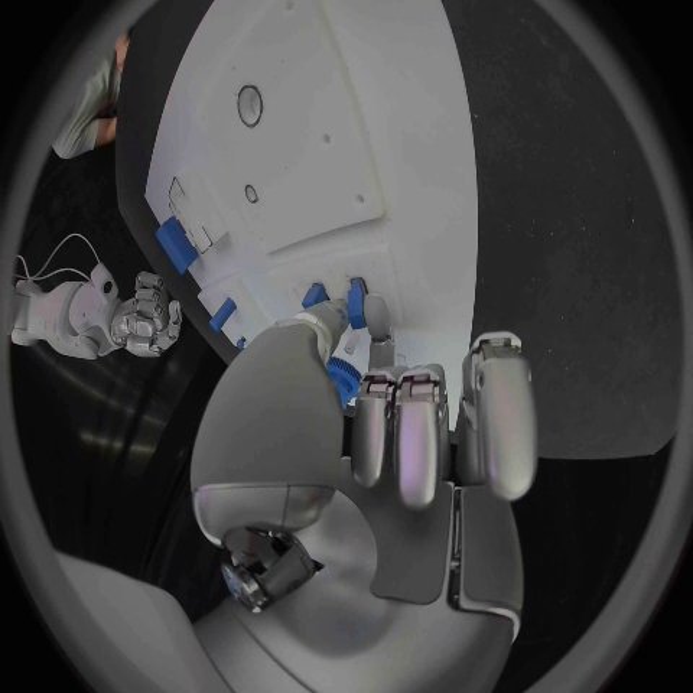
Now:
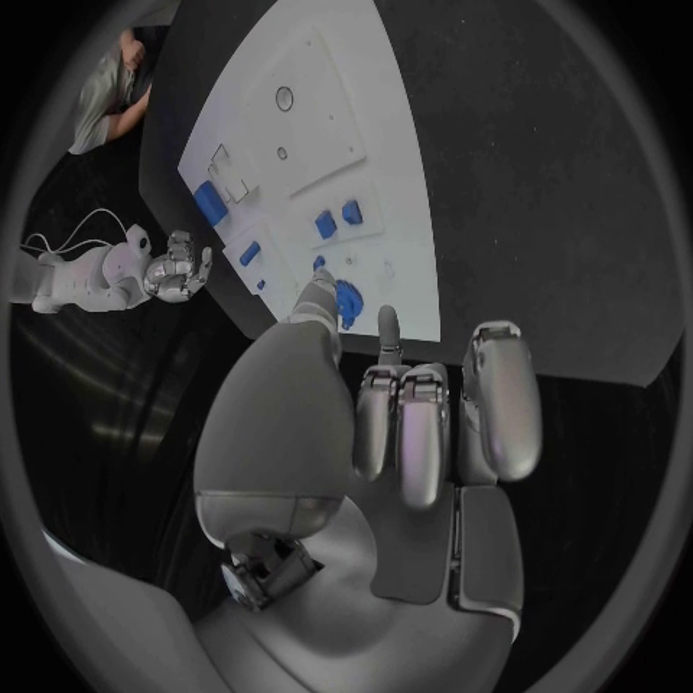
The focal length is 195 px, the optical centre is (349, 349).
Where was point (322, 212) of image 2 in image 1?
[313, 285]
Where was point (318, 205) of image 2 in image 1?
[307, 274]
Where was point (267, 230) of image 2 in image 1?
[244, 286]
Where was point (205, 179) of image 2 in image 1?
[170, 215]
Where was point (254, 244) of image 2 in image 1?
[229, 301]
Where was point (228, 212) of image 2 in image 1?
[199, 257]
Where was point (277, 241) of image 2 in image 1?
[257, 302]
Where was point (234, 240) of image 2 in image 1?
[208, 288]
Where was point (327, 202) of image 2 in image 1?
[320, 272]
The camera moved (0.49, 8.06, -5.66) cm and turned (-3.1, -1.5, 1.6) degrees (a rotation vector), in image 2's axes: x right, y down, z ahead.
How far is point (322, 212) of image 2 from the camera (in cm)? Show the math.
In image 1: (313, 285)
Lens distortion: too large to triangulate
Depth ≈ 20.3 cm
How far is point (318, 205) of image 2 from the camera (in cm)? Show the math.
In image 1: (307, 274)
Lens distortion: too large to triangulate
Depth ≈ 20.2 cm
